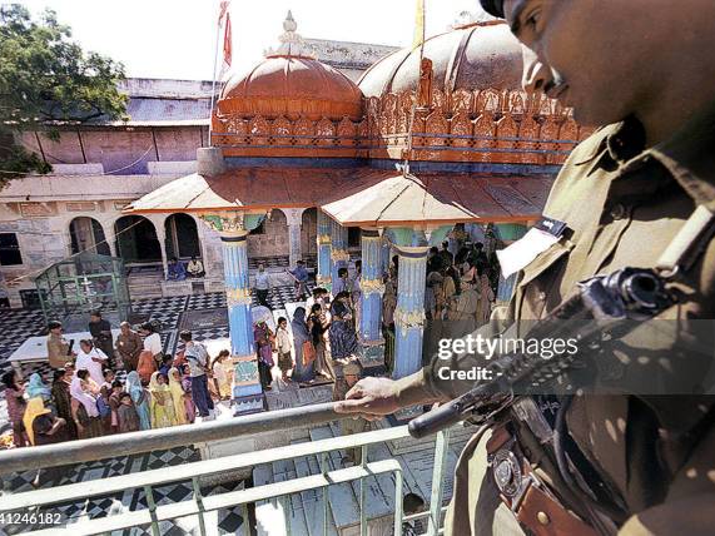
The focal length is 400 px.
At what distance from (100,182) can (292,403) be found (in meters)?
11.3

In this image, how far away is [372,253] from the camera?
7.27 metres

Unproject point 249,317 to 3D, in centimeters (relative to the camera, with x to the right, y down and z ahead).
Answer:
(-173, 80, 635)

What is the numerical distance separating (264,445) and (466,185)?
199 inches

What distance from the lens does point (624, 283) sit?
0.72m

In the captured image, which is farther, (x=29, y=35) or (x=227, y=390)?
(x=29, y=35)

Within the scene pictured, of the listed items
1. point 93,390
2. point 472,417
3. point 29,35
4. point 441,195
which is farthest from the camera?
point 29,35

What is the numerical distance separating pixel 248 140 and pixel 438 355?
5893 millimetres

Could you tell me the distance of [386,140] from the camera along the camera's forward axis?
6337 mm

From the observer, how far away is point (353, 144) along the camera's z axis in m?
7.12

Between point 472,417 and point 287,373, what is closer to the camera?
point 472,417

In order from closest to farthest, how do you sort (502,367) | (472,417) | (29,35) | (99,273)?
(502,367)
(472,417)
(99,273)
(29,35)

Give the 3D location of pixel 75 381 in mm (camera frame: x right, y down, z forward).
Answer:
(-4357, 1754, 6101)

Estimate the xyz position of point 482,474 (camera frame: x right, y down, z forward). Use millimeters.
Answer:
(437, 720, 1390)

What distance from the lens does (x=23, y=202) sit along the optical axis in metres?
12.9

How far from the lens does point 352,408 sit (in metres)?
1.59

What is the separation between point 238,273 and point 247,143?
2.16m

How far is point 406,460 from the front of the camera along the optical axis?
18.5 feet

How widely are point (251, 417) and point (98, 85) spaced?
54.5ft

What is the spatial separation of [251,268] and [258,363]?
1028cm

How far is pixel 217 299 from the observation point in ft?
45.1

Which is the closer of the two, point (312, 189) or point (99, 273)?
point (312, 189)

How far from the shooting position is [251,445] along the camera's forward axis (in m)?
6.28
